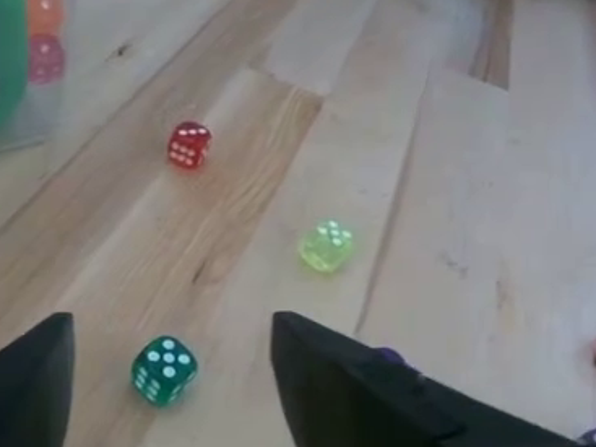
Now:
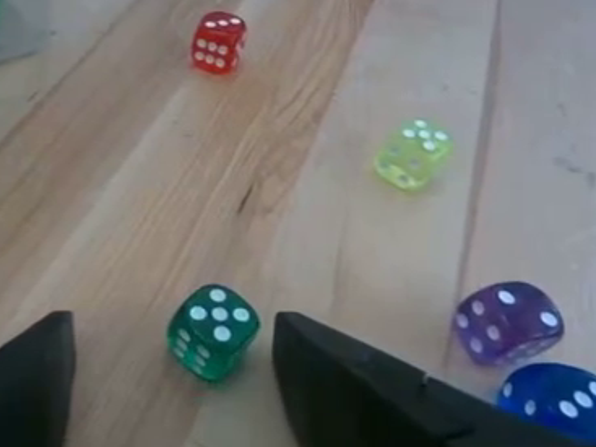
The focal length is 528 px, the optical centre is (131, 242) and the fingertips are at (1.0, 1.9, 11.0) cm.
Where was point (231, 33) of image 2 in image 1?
[198, 140]
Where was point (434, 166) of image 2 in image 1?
[344, 254]
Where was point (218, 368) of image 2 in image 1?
[165, 396]
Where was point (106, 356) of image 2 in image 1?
[86, 384]
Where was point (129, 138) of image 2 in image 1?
[114, 217]
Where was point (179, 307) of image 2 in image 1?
[141, 351]
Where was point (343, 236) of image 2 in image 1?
[269, 304]
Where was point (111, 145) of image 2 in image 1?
[100, 222]
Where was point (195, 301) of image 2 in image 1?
[152, 347]
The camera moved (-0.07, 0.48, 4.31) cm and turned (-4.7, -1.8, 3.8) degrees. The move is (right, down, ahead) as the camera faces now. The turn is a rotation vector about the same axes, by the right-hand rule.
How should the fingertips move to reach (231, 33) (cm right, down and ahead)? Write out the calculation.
Same point in image 1: (198, 140)
Lens distortion: small
With the camera's turn undone = (198, 140) rotated by (4.7, 1.8, -3.8) degrees = (208, 89)
Disparity in y = 89 − 33 = 56 px
Pixels from centre = 89 − 242 = -153 px
Depth = (focal length × move down − pixels from centre × move ahead) ÷ disparity = (528 × 0.48 − (-153) × 4.31) ÷ 56 = (253.44 − (-659.43)) ÷ 56 = 912.87 ÷ 56 = 16.3 cm
Right of the camera = (x − centre x) × depth ÷ focal length = (231 − 131) × 16.3 ÷ 528 = 3.1 cm
Down from the camera = (y − centre y) × depth ÷ focal length = (33 − 242) × 16.3 ÷ 528 = -6.5 cm
From the fingertips = (right, down, depth) − fingertips = (3.1, -6.5, 16.3) − (1.0, 1.9, 11.0) = (2.1, -8.4, 5.3) cm
Between the fingers? no
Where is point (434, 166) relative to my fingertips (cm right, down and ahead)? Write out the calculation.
Same point in image 1: (344, 254)
Lens distortion: small
With the camera's turn undone = (344, 254) rotated by (4.7, 1.8, -3.8) degrees = (363, 196)
Disparity in x = 363 − 434 = -71 px
Pixels from centre = 363 − 131 = 232 px
Depth = (focal length × move right − pixels from centre × move ahead) ÷ disparity = (528 × (-0.07) − 232 × 4.31) ÷ (-71) = (-36.96 − 999.92) ÷ (-71) = -1036.88 ÷ (-71) = 14.6 cm
Right of the camera = (x − centre x) × depth ÷ focal length = (434 − 131) × 14.6 ÷ 528 = 8.4 cm
Down from the camera = (y − centre y) × depth ÷ focal length = (166 − 242) × 14.6 ÷ 528 = -2.1 cm
From the fingertips = (right, down, depth) − fingertips = (8.4, -2.1, 14.6) − (1.0, 1.9, 11.0) = (7.4, -4.0, 3.6) cm
Between the fingers? no
